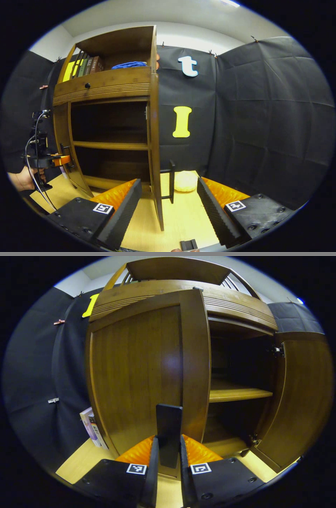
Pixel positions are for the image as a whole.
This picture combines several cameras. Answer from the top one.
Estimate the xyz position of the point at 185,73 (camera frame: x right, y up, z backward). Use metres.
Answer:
(0.174, 0.603, -1.028)

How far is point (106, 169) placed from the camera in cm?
69.2

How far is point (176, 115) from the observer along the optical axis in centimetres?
107.1

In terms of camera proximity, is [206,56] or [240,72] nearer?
[240,72]

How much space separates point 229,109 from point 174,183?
38.81 inches

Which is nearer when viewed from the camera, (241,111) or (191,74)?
(241,111)

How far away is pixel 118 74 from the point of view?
40.9 cm

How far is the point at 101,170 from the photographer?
0.673 meters

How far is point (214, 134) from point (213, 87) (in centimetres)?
58.4

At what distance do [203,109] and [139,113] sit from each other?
0.655 meters

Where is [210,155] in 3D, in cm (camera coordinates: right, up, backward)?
(48.0, -37.7, -120.3)

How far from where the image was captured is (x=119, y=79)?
411 mm

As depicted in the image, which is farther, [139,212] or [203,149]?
[203,149]

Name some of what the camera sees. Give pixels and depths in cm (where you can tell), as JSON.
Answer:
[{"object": "worktop", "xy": [173, 219]}, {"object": "shelf", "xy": [111, 145], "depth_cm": 46.8}]

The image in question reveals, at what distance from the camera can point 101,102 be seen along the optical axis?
42.5cm

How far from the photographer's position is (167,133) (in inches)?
42.47

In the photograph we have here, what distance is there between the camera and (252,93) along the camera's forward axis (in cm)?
70.4

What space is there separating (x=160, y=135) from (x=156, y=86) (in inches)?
36.00
